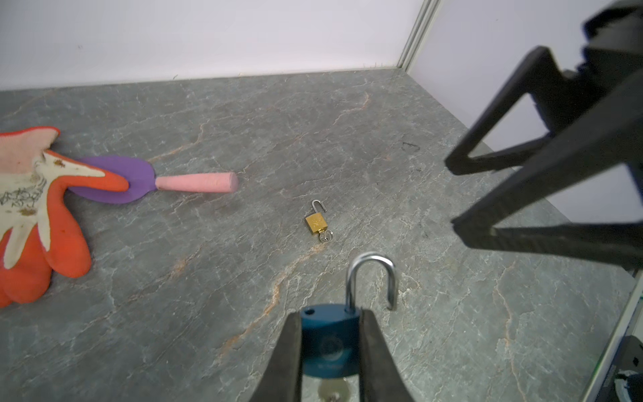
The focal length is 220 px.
Depth estimate for pixel x=507, y=55, please. (in centimeters) -> Approx. 52.9 centimetres.
How far off is pixel x=274, y=76 from whoever took this picture, in centimeters? -> Approx. 52.9 centimetres.
Pick the farther one: pixel x=410, y=310 or pixel x=422, y=22. -> Pixel x=422, y=22.
Give me the depth of pixel x=227, y=218. (in centimeters) -> Approx. 30.6 centimetres.
dist pixel x=227, y=218 to pixel x=256, y=152, in centimeters? -> Approx. 12.5 centimetres.
What distance is pixel x=256, y=152 from the camera at, in centimeters? -> Approx. 38.3 centimetres.
